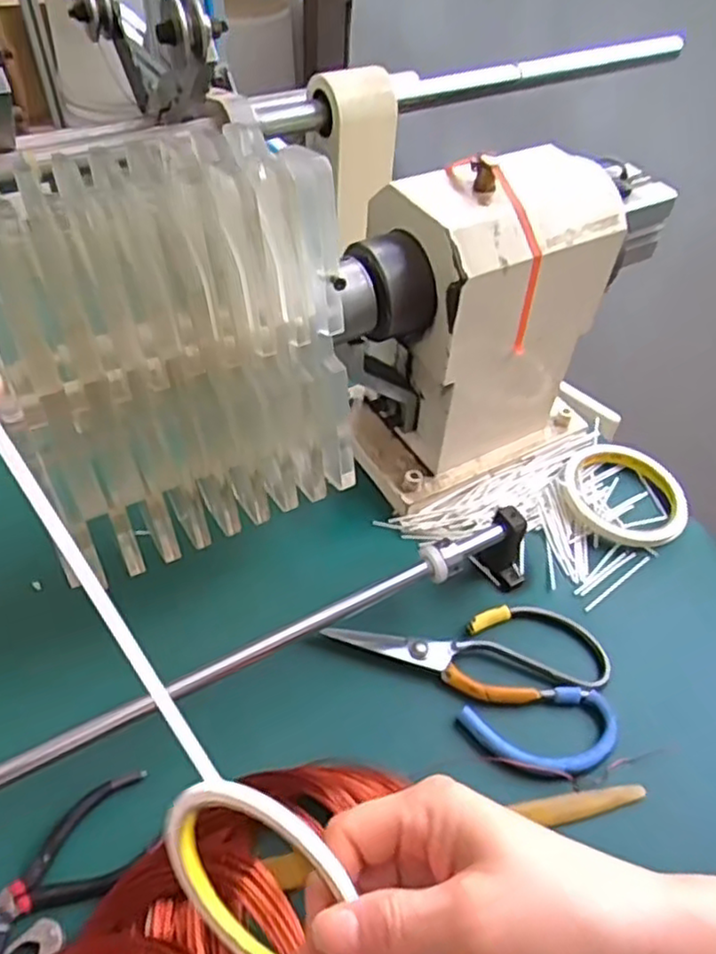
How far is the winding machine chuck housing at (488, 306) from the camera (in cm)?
50.2
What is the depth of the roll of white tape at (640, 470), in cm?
52.7
